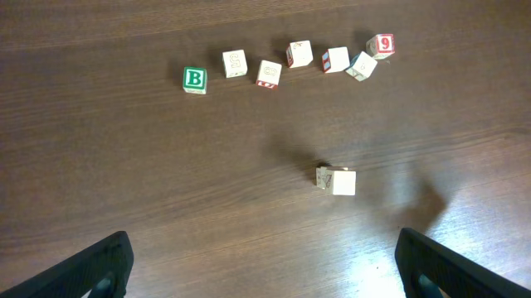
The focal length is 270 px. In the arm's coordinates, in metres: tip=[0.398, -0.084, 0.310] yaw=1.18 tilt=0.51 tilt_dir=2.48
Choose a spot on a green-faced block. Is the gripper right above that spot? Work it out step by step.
Green-faced block: at (194, 78)
Spot straight below the gripper: (233, 178)
Offset right in the picture ≈ -0.057 m
Offset up in the picture ≈ 0.142 m
Picture right, in the arm's axes = (cos(yaw), sin(yaw)) = (cos(1.18), sin(1.18)) = (0.381, 0.925)
Picture up, in the arm's axes = (-sin(yaw), cos(yaw)) = (-0.925, 0.381)
Move = offset right × picture right + offset up × picture up = -0.057 × (0.381, 0.925) + 0.142 × (-0.925, 0.381) = (-0.153, 0.001) m
Target = tip + move = (0.398, -0.084) + (-0.153, 0.001) = (0.245, -0.083) m
Distance to move = √((-0.153)² + 0.001²) = 0.153 m
Lined up (within 0.02 m)? 0.153 ≥ 0.02, so no
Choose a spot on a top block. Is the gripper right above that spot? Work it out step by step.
Top block: at (380, 45)
Spot straight below the gripper: (233, 178)
Offset right in the picture ≈ 0.223 m
Offset up in the picture ≈ 0.210 m
Picture right, in the arm's axes = (cos(yaw), sin(yaw)) = (cos(1.18), sin(1.18)) = (0.381, 0.925)
Picture up, in the arm's axes = (-sin(yaw), cos(yaw)) = (-0.925, 0.381)
Move = offset right × picture right + offset up × picture up = 0.223 × (0.381, 0.925) + 0.210 × (-0.925, 0.381) = (-0.109, 0.286) m
Target = tip + move = (0.398, -0.084) + (-0.109, 0.286) = (0.289, 0.202) m
Distance to move = √((-0.109)² + 0.286²) = 0.306 m
Lined up (within 0.02 m)? 0.306 ≥ 0.02, so no
